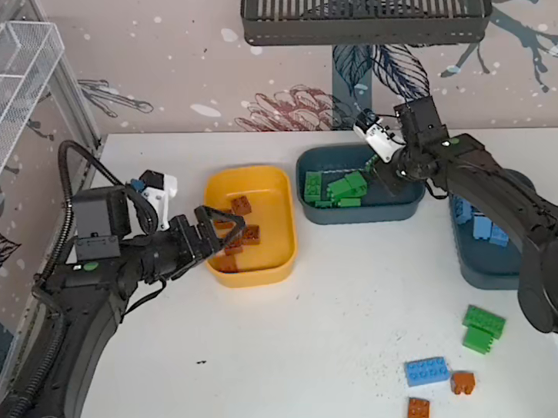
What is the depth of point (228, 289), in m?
0.991
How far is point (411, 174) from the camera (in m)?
0.903
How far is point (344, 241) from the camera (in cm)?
107.9
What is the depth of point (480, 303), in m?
0.967
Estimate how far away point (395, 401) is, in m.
0.870
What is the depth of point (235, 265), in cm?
101.7
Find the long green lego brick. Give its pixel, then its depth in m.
(313, 179), 1.144 m
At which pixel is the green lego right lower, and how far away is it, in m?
(476, 340), 0.926 m
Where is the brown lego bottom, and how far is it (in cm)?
(419, 410), 84.0 cm
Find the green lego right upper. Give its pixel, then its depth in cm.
(482, 320), 94.2 cm
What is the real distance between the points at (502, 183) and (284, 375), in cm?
46.4
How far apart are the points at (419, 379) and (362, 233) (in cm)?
30.4
